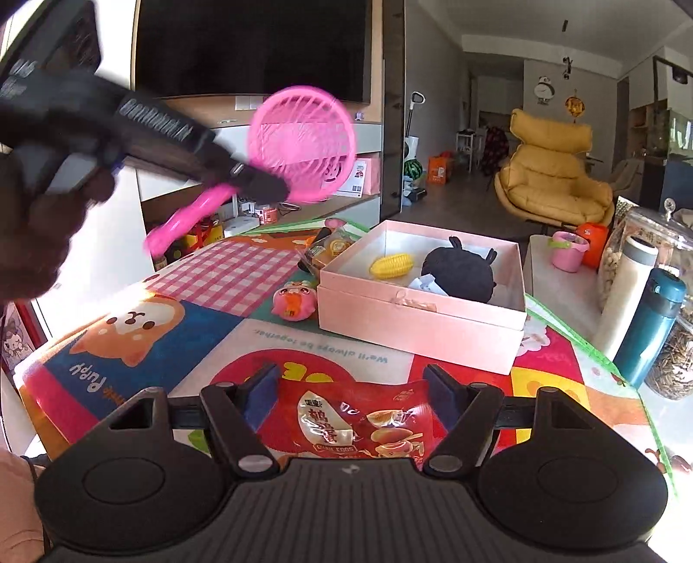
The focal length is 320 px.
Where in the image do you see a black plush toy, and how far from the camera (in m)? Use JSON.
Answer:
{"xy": [460, 270], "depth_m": 0.348}

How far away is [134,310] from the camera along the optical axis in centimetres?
36.1

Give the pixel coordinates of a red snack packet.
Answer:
[359, 426]

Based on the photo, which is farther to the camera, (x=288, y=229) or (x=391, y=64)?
(x=391, y=64)

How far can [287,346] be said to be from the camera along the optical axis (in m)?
0.32

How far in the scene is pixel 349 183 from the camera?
6.805 ft

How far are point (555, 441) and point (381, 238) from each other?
1.343 feet

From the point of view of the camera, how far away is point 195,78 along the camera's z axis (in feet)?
3.05

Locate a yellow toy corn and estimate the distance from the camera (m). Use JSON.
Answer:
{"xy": [392, 265], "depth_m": 0.430}

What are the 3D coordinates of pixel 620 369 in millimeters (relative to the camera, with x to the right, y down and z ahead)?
(376, 108, 324)

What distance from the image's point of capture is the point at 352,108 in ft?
6.37

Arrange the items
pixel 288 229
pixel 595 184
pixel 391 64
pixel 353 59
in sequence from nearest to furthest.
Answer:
1. pixel 288 229
2. pixel 595 184
3. pixel 353 59
4. pixel 391 64

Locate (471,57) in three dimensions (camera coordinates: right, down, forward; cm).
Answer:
(209.2, -406.9, 423.6)

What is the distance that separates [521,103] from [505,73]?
0.66 metres

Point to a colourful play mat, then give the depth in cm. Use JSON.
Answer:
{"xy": [173, 329], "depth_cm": 33.4}

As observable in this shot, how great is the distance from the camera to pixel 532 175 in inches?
69.70

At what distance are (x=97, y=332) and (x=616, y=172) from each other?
497.1 centimetres

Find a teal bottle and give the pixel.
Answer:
[649, 325]

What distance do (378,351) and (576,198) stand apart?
5.958ft

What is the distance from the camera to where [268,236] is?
59.6 cm

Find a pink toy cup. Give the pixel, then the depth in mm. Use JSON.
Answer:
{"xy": [567, 251], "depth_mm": 742}

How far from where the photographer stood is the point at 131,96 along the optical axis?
0.318 feet

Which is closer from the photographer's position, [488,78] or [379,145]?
[379,145]
